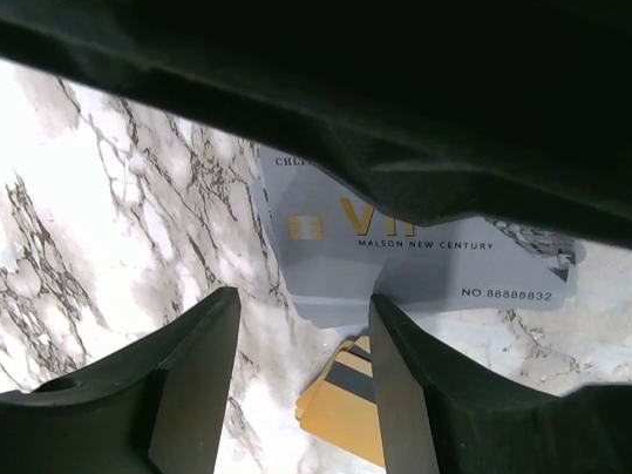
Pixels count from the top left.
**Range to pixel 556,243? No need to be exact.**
around 124 millimeters

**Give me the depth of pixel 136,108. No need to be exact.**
around 147 millimeters

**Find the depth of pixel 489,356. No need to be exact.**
around 155 millimeters

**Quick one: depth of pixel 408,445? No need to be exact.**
around 80 millimeters

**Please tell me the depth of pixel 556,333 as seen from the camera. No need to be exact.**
around 143 millimeters

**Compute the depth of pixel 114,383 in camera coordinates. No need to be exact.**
around 74 millimeters

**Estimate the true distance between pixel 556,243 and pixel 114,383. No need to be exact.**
around 113 millimeters

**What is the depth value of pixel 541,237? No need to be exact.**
around 125 millimeters

